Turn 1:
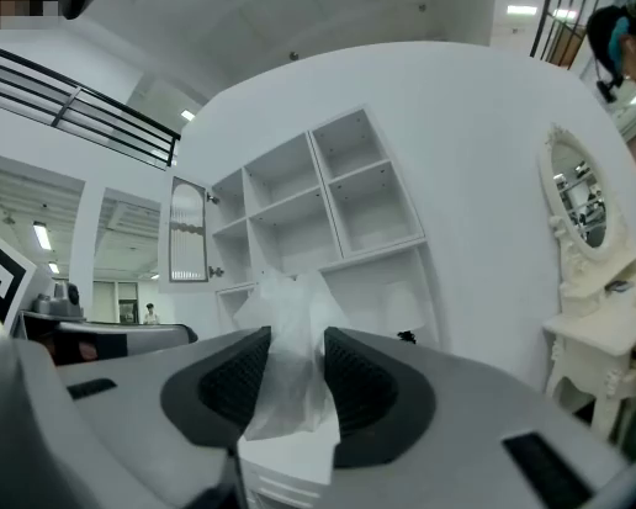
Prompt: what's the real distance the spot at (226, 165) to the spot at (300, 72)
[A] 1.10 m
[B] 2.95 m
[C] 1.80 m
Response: A

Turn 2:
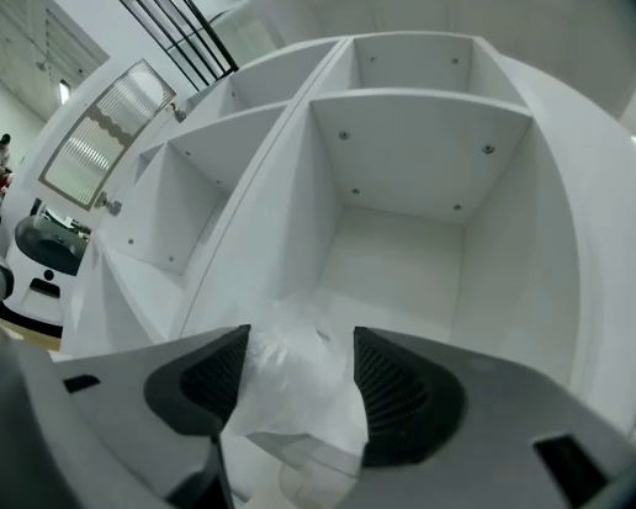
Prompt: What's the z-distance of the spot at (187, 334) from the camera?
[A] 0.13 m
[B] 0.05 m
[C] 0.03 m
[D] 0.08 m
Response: A

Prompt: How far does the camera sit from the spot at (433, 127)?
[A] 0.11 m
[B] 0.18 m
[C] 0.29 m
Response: B

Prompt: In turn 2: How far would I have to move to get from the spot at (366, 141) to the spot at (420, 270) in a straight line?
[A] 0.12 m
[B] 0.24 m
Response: B

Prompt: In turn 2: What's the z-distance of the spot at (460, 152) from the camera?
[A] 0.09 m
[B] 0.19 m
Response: B

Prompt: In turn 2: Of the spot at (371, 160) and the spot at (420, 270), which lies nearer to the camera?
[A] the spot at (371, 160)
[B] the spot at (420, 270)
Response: A

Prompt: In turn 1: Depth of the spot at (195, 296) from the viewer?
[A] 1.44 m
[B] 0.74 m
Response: A

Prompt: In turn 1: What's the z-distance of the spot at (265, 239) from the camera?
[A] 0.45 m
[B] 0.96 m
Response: B

